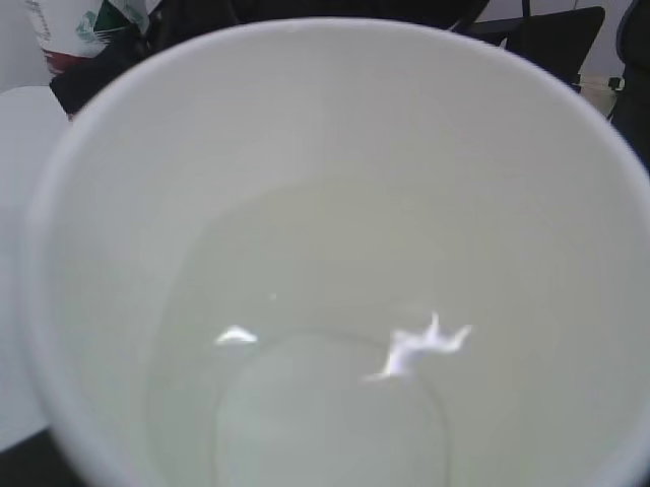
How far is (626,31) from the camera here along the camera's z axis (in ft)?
1.24
